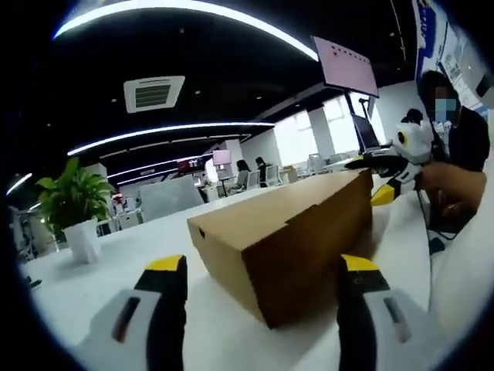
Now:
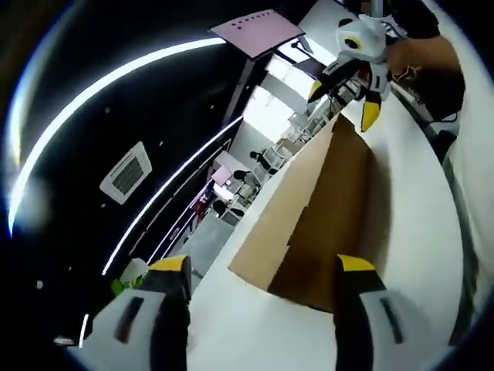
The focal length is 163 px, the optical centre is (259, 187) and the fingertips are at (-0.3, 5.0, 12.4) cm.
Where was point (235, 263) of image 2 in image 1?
[200, 219]
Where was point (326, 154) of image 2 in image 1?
[343, 186]
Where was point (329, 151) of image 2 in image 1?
[347, 185]
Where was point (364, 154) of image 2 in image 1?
[366, 214]
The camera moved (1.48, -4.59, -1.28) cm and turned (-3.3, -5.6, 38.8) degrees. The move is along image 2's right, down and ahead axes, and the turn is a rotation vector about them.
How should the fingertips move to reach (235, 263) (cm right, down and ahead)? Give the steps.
Same point in image 1: (200, 219)
Lens distortion: too large to triangulate
Estimated depth ≈ 22.0 cm
Right of the camera ≈ -3.6 cm
Down from the camera ≈ 11.3 cm
From the fingertips = (right, down, depth) - fingertips = (-3.6, 11.3, 22.0) - (-0.3, 5.0, 12.4) = (-3.3, 6.3, 9.6) cm
Would the fingertips close on that exact spot? no
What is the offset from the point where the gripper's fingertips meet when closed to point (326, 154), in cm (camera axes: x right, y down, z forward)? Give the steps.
Same point in image 1: (343, 186)
Lens distortion: too large to triangulate
Estimated depth ≈ 18.2 cm
Right of the camera ≈ 8.1 cm
Down from the camera ≈ -4.0 cm
From the fingertips = (right, down, depth) - fingertips = (8.1, -4.0, 18.2) - (-0.3, 5.0, 12.4) = (8.4, -9.0, 5.8) cm
Would the fingertips close on that exact spot? no
